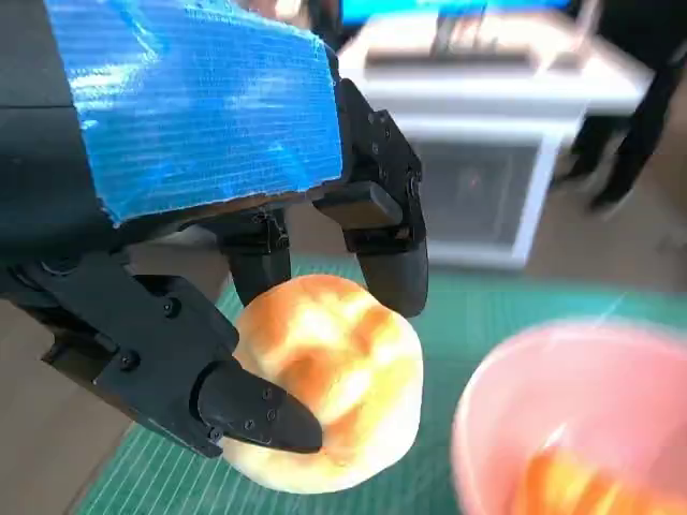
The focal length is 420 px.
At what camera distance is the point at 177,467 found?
0.301m

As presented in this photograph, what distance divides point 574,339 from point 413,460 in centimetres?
14.0

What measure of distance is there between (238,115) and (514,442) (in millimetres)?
281

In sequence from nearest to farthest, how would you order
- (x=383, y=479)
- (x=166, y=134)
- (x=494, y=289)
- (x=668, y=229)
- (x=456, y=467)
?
(x=166, y=134) < (x=456, y=467) < (x=383, y=479) < (x=494, y=289) < (x=668, y=229)

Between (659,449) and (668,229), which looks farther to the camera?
(668,229)

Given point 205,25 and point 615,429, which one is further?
point 615,429

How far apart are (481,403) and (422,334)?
6.35 inches

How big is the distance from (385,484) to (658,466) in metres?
0.173

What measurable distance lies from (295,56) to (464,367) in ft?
1.123

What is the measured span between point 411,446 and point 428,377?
0.069 m

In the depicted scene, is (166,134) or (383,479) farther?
(383,479)

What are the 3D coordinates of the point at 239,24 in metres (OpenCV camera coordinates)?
(-0.017, -0.040, 0.070)

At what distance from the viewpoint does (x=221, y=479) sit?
0.962ft

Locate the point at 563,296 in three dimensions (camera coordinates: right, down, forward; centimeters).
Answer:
(23.7, 3.9, 45.0)

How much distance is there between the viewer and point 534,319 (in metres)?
0.422

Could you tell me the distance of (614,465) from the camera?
0.278m

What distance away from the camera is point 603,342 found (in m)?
0.259

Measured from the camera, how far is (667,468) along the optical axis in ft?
0.852

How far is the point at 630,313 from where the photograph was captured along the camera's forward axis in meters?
0.427

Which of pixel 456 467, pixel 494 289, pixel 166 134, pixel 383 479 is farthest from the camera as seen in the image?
pixel 494 289

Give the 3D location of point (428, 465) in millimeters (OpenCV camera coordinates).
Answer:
(62, 147, 300)

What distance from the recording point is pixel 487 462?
254 mm

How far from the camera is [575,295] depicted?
1.478 ft
